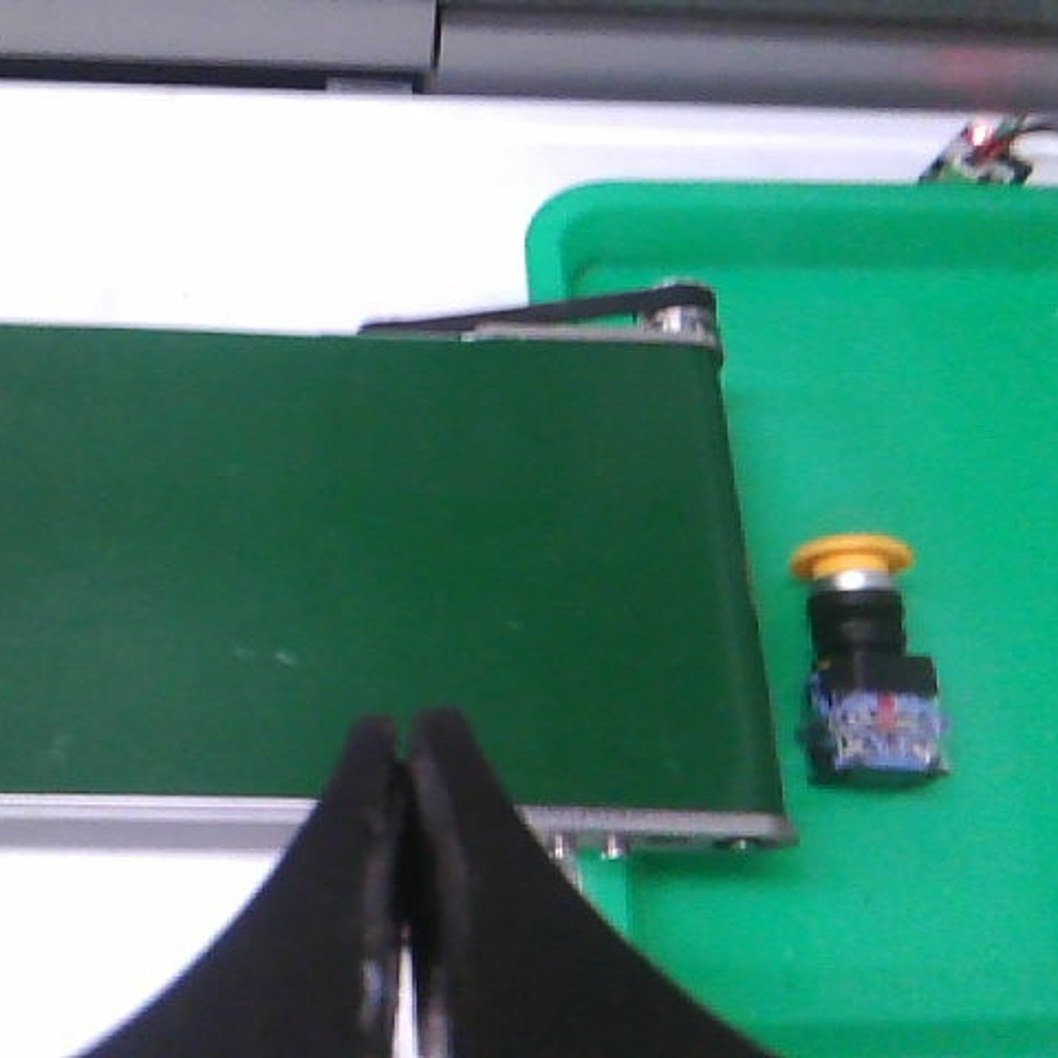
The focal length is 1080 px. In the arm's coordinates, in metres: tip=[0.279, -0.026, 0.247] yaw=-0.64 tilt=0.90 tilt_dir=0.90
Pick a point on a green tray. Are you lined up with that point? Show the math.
Green tray: pixel (1030, 924)
Spot straight below the gripper: (408, 1029)
Error right in the image ≈ 0.185 m
Error up in the image ≈ 0.027 m
Image right, in the arm's axes = (cos(yaw), sin(yaw)) = (cos(-0.64), sin(-0.64)) = (0.802, -0.597)
Image up, in the arm's axes = (-sin(yaw), cos(yaw)) = (0.597, 0.802)
Move = error right · image right + error up · image up = 0.185 · (0.802, -0.597) + 0.027 · (0.597, 0.802) = (0.164, -0.089) m
Goal = tip + move = (0.279, -0.026) + (0.164, -0.089) = (0.443, -0.115) m
Length of the move = √(0.164² + (-0.089)²) = 0.187 m
Lined up (within 0.02 m)? 0.187 ≥ 0.02, so no
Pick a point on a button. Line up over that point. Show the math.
Button: pixel (862, 660)
Spot straight below the gripper: (408, 1029)
Error right in the image ≈ 0.139 m
Error up in the image ≈ 0.097 m
Image right, in the arm's axes = (cos(yaw), sin(yaw)) = (cos(-0.64), sin(-0.64)) = (0.802, -0.597)
Image up, in the arm's axes = (-sin(yaw), cos(yaw)) = (0.597, 0.802)
Move = error right · image right + error up · image up = 0.139 · (0.802, -0.597) + 0.097 · (0.597, 0.802) = (0.169, -0.005) m
Goal = tip + move = (0.279, -0.026) + (0.169, -0.005) = (0.448, -0.031) m
Length of the move = √(0.169² + (-0.005)²) = 0.169 m
Lined up already (within 0.02 m)? 0.169 ≥ 0.02, so no
